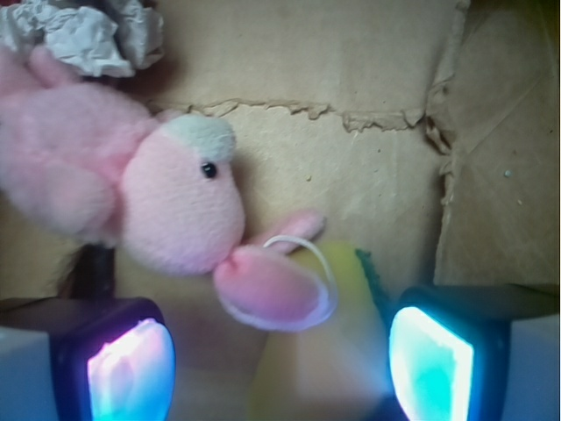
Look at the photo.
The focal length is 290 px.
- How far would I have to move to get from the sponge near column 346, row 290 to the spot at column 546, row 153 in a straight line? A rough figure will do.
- Approximately 8cm.
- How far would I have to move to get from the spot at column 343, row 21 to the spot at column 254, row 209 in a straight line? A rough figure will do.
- Approximately 7cm.
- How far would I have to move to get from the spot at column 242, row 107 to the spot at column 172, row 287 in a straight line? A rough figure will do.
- Approximately 7cm.
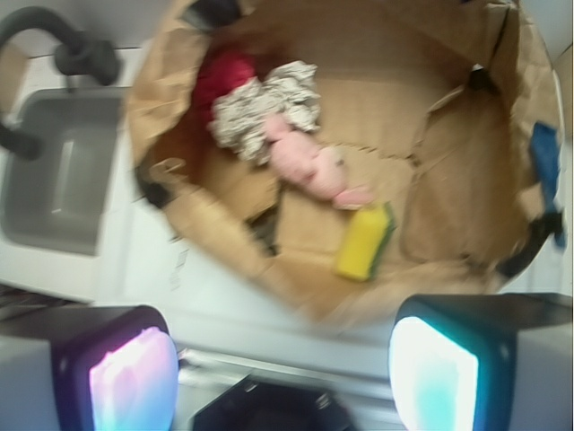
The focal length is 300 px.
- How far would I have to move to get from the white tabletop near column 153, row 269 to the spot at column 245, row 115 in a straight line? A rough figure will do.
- Approximately 16cm.
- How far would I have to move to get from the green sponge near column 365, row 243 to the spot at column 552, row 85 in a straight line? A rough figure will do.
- Approximately 14cm.
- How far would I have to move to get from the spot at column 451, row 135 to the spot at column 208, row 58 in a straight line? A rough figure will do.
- Approximately 21cm.
